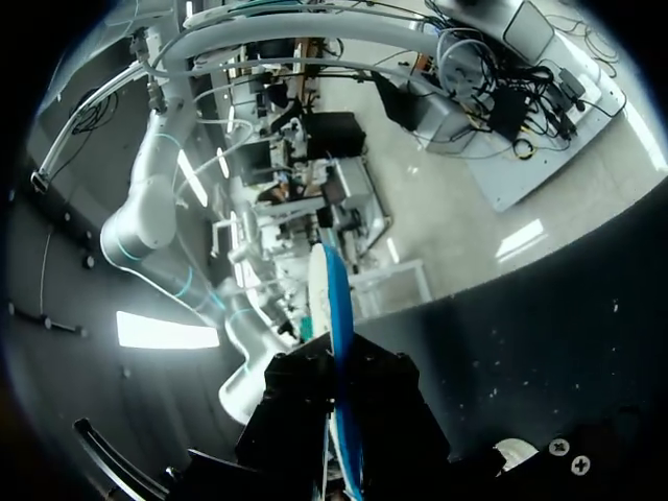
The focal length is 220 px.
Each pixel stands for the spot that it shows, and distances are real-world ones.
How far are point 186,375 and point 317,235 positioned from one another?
3.62 m

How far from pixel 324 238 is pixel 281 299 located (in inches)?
76.54

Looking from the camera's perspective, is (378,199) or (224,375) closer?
(378,199)

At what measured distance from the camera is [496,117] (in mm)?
533

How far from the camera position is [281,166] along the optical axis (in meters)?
2.04

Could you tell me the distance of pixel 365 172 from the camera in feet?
6.37

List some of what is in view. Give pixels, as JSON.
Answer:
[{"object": "insole", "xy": [329, 304]}]

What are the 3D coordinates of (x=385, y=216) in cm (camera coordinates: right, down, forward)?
(37.5, -34.1, 180.1)

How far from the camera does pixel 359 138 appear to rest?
1.88 meters

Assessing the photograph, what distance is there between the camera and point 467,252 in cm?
104.2

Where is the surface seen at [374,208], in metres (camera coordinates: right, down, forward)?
(0.291, -0.429, 1.884)

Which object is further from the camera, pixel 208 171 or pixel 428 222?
pixel 208 171

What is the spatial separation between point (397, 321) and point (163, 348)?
244.3 centimetres

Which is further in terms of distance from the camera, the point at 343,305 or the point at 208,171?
the point at 208,171

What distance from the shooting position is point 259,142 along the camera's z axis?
5.691ft

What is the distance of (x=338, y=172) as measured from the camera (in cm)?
191.7

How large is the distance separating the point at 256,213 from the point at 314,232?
221.1cm

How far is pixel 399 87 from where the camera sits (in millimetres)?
731
